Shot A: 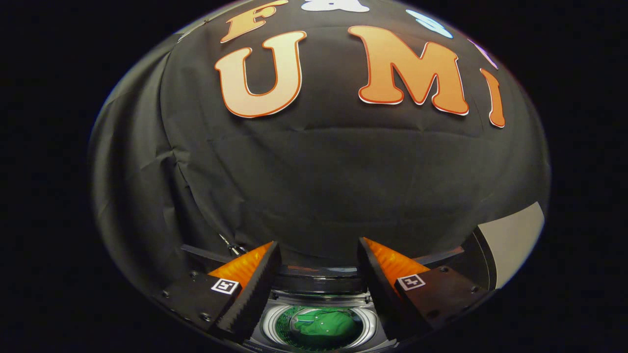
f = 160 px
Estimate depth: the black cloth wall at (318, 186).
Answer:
Roughly 472 millimeters from the viewpoint.
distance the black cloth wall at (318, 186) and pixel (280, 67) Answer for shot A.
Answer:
The distance is about 403 millimeters.
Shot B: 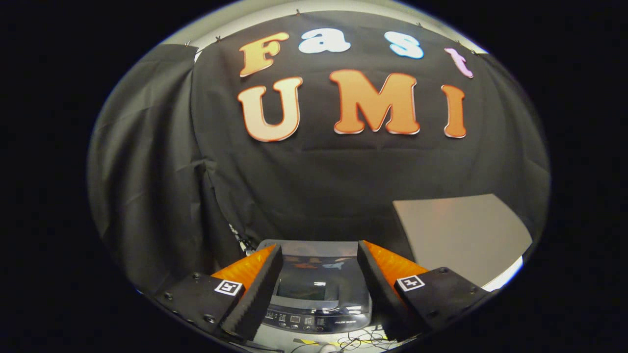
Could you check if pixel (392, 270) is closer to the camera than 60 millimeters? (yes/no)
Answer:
No
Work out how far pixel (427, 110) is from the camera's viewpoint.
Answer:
Estimated at 465 millimeters.
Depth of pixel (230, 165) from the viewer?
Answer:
687 millimeters from the camera.
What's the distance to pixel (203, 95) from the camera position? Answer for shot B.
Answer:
The depth is 509 millimeters.
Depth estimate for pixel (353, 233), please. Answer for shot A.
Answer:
Roughly 560 millimeters from the viewpoint.
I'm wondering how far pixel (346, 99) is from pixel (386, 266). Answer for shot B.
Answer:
I'd say 585 millimeters.
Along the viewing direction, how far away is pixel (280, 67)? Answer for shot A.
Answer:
Close to 290 millimeters.
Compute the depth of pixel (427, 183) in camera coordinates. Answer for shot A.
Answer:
Pixel (427, 183) sits about 409 millimeters away.
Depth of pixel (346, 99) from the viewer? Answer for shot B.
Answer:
That's 506 millimeters.
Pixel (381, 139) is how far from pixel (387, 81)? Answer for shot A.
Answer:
176 millimeters or so.
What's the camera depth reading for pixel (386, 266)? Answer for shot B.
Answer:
Somewhere near 90 millimeters.
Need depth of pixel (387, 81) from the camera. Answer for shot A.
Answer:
Depth: 275 millimeters.
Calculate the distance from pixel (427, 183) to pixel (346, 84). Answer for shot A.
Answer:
Roughly 400 millimeters.
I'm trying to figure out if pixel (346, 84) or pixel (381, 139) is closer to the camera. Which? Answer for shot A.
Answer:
Pixel (346, 84) is closer to the camera.
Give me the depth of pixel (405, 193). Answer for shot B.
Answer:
Around 631 millimeters.
